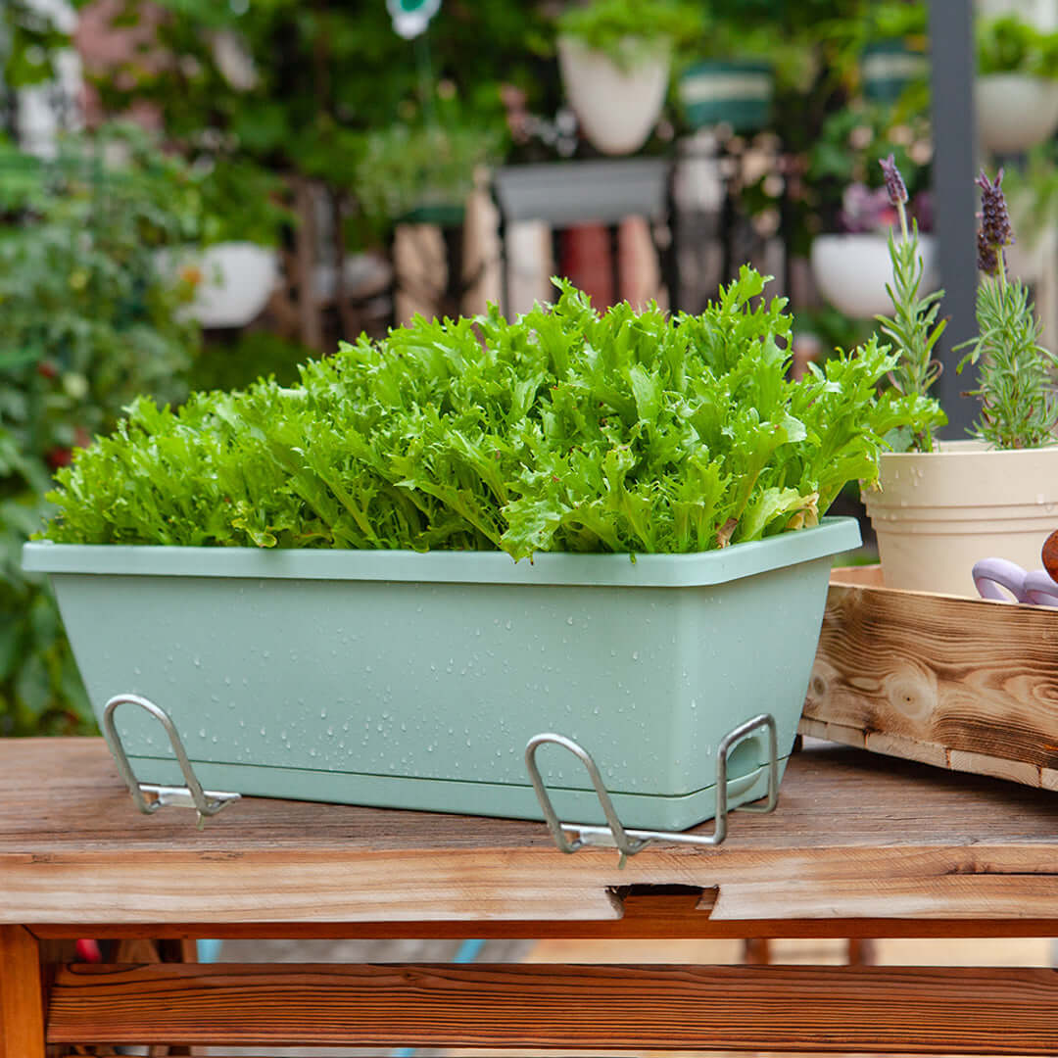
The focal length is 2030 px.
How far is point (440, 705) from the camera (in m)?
1.014
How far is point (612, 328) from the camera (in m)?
0.986
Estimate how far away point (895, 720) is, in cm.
105.2
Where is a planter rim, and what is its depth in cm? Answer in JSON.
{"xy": [448, 562], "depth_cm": 98.5}
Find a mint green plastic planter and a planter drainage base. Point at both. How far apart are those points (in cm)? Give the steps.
Mint green plastic planter: at (449, 671), depth ≈ 100.5 cm
Planter drainage base: at (537, 779), depth ≈ 96.6 cm
Difference across the image ≈ 6.5 cm
Depth difference = 100.5 - 96.6 = 3.9 cm
Straight-line distance = sqrt(difference across the image^2 + depth difference^2) = sqrt(6.5^2 + 3.9^2) = 7.6 cm
